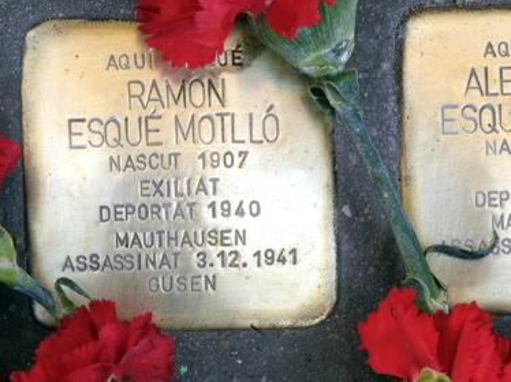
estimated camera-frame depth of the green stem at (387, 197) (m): 0.52
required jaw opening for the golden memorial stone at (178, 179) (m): 0.10
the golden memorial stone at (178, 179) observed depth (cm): 56
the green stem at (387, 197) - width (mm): 6
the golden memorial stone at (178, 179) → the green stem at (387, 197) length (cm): 8
